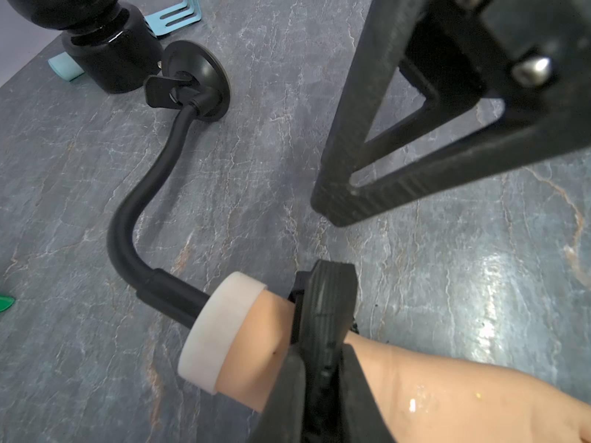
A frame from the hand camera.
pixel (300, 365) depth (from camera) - 82 millimeters
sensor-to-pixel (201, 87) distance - 242 millimeters
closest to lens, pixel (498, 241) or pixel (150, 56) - pixel (498, 241)
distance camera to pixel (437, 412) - 97 millimeters
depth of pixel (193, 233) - 217 millimeters
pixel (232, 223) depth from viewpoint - 213 millimeters
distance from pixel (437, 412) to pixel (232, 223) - 174 millimeters
